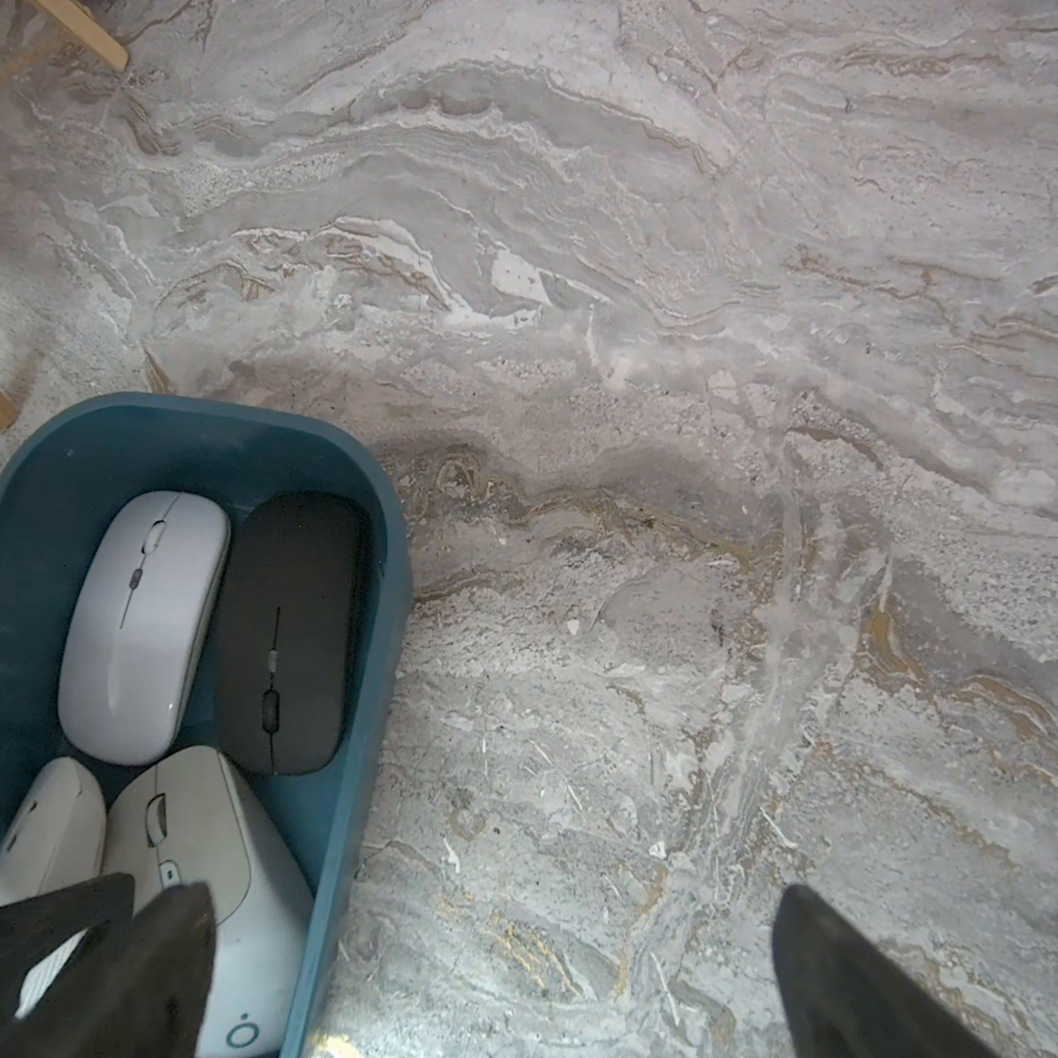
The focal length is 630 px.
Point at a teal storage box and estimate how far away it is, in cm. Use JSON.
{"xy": [129, 445], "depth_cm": 26.3}
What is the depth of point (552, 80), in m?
0.340
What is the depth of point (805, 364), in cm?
28.5
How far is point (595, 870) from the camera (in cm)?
24.7
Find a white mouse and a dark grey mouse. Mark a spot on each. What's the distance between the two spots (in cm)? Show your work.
White mouse: at (154, 571), depth ≈ 26.7 cm
Dark grey mouse: at (286, 606), depth ≈ 25.6 cm
Offset across the image ≈ 6.1 cm
Depth offset = 26.7 − 25.6 = 1.1 cm
Straight-line distance = √(offset across the image² + depth offset²) = √(6.1² + 1.1²) = 6.2 cm
